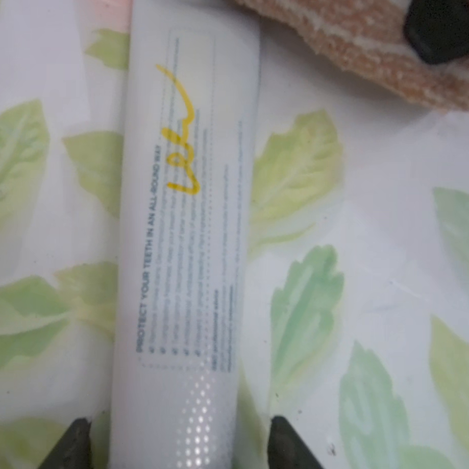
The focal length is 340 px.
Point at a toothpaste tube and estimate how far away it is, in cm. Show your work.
Location: (186, 241)
Opposite edges: (119, 270), (241, 278)
Apparent size = √((241 - 119)² + (278 - 270)²) = 122 px
Physical size ≈ 3.4 cm
Distance from the camera = focal length · physical size / apparent size = 340 · 3.4 / 122 = 9.5 cm
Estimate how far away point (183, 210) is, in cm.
9.8
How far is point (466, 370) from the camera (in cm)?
11.1
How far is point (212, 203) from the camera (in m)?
0.100
